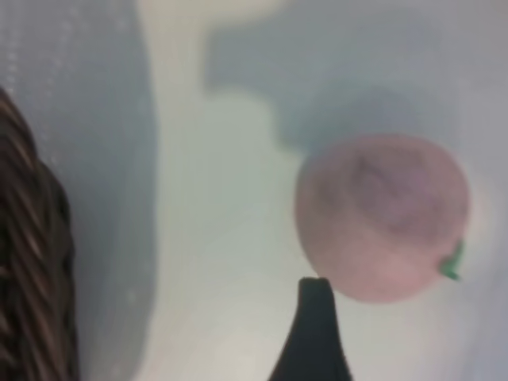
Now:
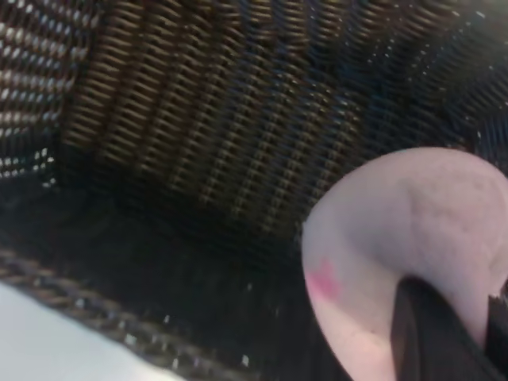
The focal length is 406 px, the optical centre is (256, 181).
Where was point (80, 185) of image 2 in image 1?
out of view
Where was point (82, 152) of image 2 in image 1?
out of view
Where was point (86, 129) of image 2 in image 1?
out of view
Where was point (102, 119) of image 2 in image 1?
out of view
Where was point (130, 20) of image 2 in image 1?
out of view
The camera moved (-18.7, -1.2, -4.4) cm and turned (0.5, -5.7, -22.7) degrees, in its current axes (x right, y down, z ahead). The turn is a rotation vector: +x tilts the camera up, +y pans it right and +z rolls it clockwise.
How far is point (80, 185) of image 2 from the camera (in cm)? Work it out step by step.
Same point in image 1: out of view, so can't triangulate
Depth: about 30.0 cm
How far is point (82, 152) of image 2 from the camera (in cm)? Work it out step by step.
Same point in image 1: out of view, so can't triangulate
Depth: about 30.0 cm
